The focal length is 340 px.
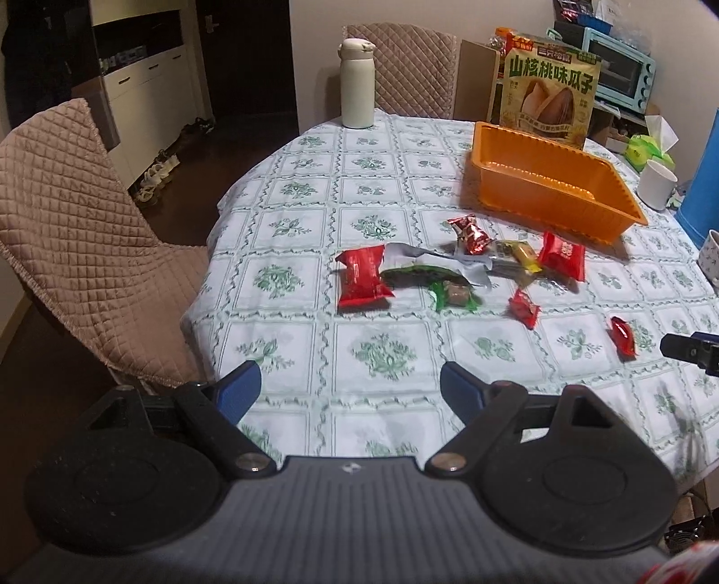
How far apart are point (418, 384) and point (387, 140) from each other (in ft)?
1.573

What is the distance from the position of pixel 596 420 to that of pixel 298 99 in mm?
1630

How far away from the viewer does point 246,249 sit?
0.380 meters

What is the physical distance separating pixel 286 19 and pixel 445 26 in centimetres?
182.4

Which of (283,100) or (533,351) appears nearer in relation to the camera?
(533,351)

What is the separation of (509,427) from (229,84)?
3.396 m

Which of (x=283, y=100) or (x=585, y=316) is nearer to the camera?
(x=585, y=316)

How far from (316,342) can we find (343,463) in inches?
9.22

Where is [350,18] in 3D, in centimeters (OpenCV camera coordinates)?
(-0.2, -111.4, 107.6)

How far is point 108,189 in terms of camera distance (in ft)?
2.249

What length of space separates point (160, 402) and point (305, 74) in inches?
61.42

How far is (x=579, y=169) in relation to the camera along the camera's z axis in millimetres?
478

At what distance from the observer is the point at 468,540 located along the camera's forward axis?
3.9 centimetres

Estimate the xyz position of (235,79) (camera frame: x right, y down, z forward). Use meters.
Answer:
(-1.075, -1.908, 2.568)

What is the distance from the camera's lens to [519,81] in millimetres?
499

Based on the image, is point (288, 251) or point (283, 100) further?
point (283, 100)

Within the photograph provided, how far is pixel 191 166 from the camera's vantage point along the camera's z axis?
218.4cm

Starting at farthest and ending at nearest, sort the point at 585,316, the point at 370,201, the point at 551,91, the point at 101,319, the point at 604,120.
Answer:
the point at 604,120
the point at 101,319
the point at 551,91
the point at 370,201
the point at 585,316

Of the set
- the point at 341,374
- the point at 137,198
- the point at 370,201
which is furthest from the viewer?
the point at 137,198

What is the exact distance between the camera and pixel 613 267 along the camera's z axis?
355 mm

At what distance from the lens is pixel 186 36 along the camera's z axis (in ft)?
6.837

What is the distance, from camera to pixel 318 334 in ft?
0.975

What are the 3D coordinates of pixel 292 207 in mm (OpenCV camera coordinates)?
(-77, -102, 432)
